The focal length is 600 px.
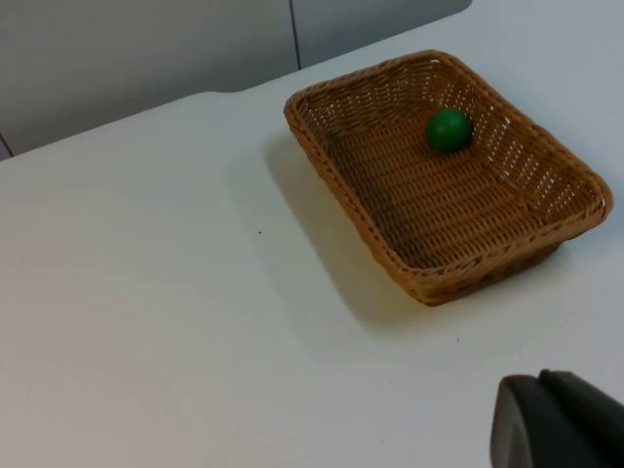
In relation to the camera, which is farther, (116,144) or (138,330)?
(116,144)

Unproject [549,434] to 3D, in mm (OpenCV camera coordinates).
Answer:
(35, 28, 90)

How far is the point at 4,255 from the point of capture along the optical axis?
60.9cm

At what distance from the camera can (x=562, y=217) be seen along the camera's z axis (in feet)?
1.755

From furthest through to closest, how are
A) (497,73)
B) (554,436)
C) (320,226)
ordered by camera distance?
(497,73) → (320,226) → (554,436)

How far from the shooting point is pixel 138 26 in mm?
719

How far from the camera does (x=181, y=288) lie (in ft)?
1.826

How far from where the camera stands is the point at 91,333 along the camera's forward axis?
53.1 centimetres

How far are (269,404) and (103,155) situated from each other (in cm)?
39.3

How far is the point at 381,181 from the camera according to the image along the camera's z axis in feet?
2.001

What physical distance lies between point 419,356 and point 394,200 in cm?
17.1

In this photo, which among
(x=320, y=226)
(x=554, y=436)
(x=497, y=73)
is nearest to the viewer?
(x=554, y=436)

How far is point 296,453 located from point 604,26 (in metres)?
0.679

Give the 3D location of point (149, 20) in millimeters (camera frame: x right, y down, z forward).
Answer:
(-198, -267, 719)

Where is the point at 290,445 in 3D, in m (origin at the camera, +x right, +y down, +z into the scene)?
(-0.019, 0.149, 0.445)

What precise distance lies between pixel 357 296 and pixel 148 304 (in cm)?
19.0

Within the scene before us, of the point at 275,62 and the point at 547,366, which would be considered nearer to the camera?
the point at 547,366

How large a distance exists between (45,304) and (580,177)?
0.490 m

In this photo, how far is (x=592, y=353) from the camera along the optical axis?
470 mm

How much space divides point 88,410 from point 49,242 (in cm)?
21.1

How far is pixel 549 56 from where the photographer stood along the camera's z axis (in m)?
0.753

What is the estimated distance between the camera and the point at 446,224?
1.837 ft

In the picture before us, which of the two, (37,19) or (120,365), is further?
(37,19)
